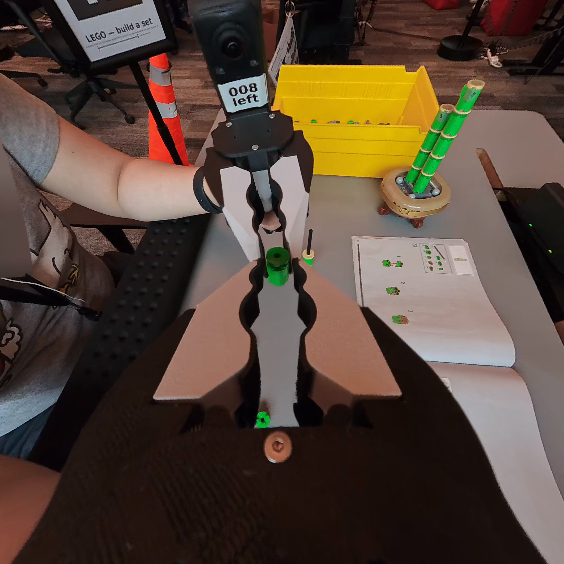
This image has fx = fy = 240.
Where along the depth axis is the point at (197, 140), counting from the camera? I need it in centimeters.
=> 177.9 cm, roughly.
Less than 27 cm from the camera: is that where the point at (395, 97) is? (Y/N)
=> N
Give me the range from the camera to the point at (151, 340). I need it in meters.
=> Its depth is about 0.294 m.
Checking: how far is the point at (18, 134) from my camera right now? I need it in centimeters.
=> The camera is 28.6 cm from the point at (18, 134).
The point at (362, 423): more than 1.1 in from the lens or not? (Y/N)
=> Y
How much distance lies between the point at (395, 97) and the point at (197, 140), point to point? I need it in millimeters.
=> 1691 mm
